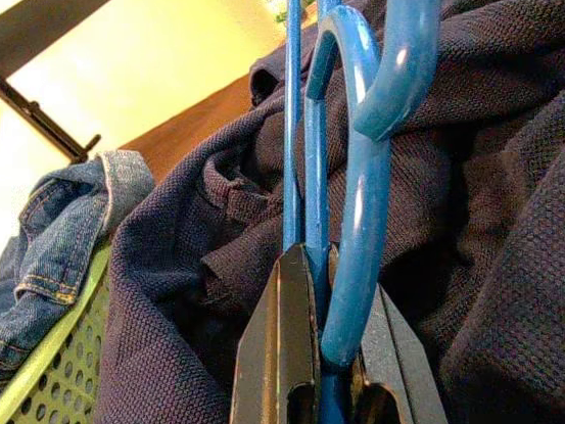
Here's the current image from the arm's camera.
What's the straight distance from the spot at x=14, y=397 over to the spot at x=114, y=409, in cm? 11.2 cm
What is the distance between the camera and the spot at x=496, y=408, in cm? 8.8 cm
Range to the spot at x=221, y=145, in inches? 7.0 in
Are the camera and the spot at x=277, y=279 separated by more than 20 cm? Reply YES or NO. NO
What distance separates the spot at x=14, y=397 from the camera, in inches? 7.3 in
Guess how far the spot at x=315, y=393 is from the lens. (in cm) 6.5 cm
